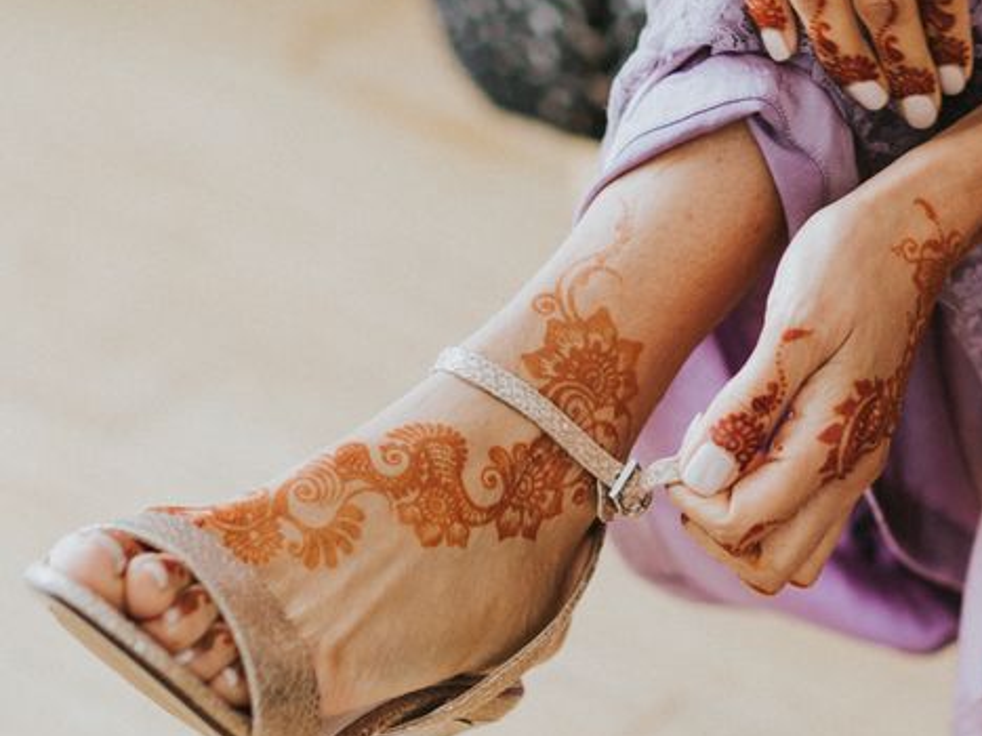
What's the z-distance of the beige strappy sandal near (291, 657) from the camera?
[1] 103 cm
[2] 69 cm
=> [1] 103 cm
